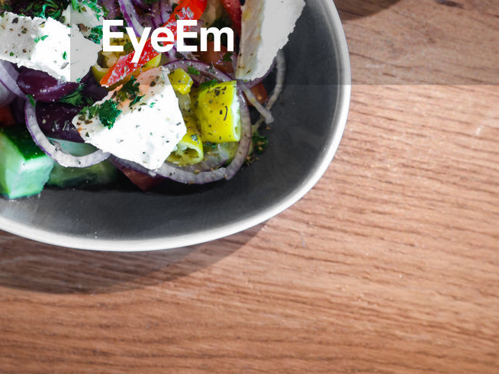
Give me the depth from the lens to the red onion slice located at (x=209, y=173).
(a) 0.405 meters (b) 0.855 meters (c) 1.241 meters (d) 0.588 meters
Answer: a
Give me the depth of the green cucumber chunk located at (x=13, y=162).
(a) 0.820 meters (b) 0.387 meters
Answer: b
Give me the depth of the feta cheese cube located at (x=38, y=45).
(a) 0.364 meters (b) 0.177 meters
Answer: a
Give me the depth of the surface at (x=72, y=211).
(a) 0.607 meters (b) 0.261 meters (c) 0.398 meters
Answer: c
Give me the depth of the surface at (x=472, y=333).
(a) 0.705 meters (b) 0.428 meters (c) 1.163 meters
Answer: b
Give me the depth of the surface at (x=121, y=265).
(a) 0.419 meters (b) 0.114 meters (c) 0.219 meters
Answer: a
